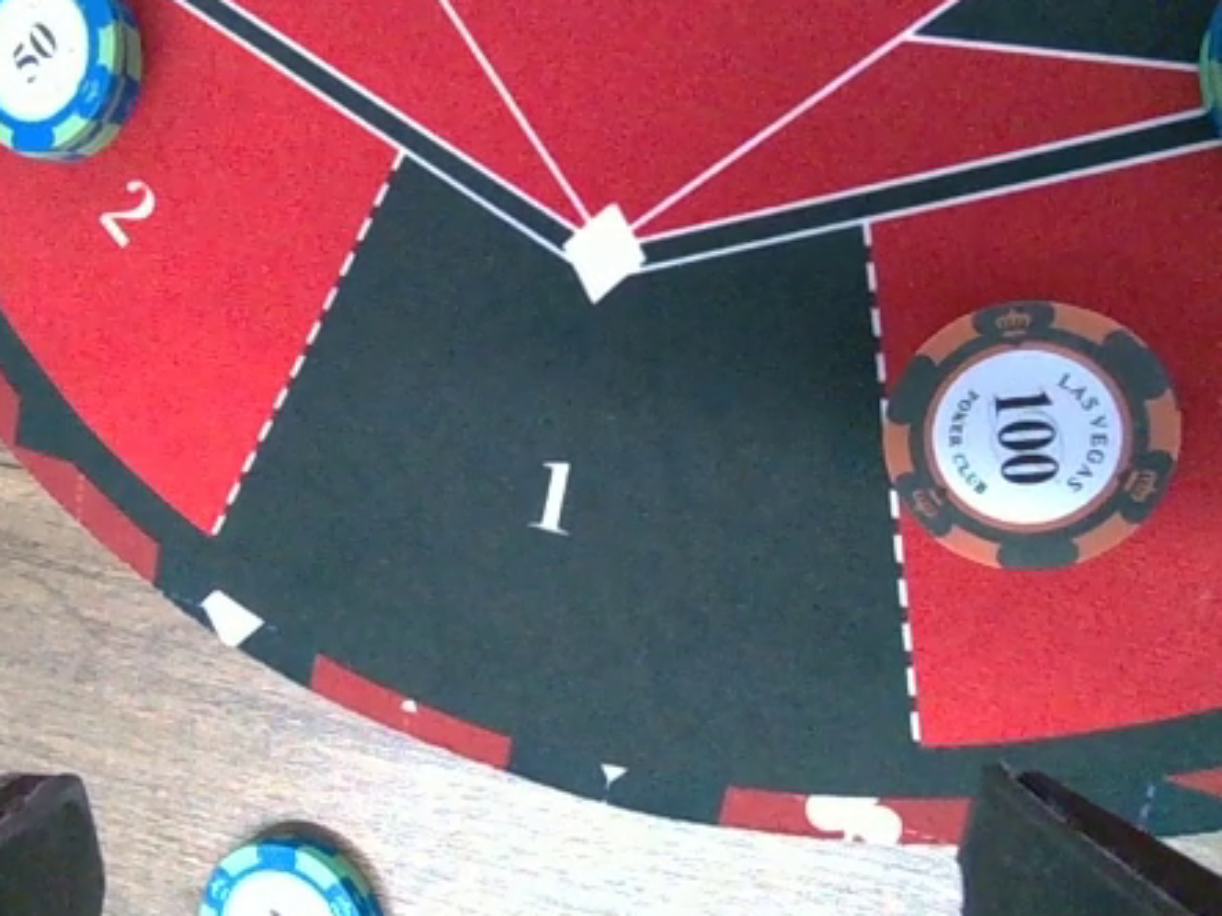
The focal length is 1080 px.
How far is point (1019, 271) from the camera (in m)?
0.172
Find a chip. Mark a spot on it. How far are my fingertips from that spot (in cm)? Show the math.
Where the fingertips would meet: pixel (528, 838), depth ≈ 9.5 cm
Chip: pixel (1033, 415), depth ≈ 15.7 cm
Ahead = object depth - fingertip depth = 15.7 - 9.5 = 6.2 cm
Right of the fingertips ≈ 7.5 cm
Down from the fingertips ≈ -3.9 cm
Straight-line distance = sqrt(ahead^2 + right^2 + down^2) = sqrt(6.2^2 + 7.5^2 + (-3.9)^2) = 10.5 cm
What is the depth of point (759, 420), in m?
0.187
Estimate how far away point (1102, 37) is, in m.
0.166
